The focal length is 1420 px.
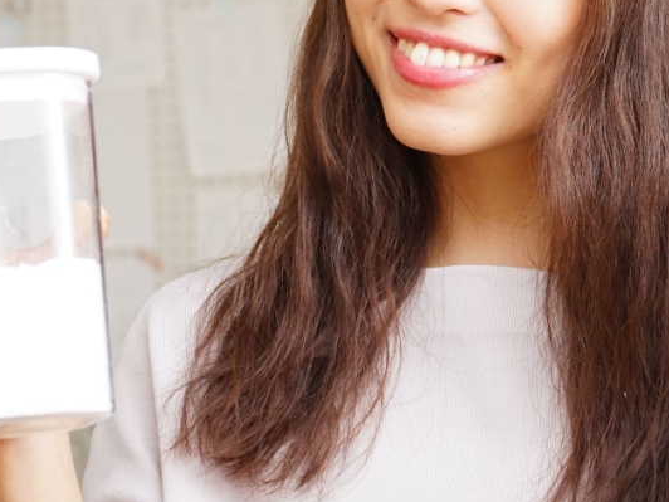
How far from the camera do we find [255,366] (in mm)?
1032

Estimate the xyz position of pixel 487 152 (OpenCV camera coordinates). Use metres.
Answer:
(0.11, -0.07, 1.04)

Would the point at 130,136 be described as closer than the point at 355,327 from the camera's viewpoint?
No

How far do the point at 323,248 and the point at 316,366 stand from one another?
0.31ft

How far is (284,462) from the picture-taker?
99 centimetres

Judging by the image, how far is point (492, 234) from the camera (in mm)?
1066

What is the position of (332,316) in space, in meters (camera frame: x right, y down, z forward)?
(0.00, 0.05, 1.05)

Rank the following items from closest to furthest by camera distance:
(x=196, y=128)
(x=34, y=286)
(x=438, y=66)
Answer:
(x=34, y=286), (x=438, y=66), (x=196, y=128)

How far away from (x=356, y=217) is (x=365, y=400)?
0.14 meters

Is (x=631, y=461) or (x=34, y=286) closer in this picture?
(x=34, y=286)

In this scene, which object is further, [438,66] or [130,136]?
[130,136]

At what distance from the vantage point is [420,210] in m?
1.09

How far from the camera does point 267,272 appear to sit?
3.55ft

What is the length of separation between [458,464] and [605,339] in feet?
0.44

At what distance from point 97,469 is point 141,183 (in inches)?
68.1

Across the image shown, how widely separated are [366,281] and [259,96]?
1.73m

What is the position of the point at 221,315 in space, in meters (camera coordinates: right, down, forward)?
(-0.08, 0.05, 1.08)

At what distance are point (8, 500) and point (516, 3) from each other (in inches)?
16.6

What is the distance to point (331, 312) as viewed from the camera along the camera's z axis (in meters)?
1.05

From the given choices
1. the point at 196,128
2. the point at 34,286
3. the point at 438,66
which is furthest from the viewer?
the point at 196,128

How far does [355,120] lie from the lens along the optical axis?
3.53 feet

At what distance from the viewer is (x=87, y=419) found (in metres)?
0.64

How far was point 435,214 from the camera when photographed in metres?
1.09
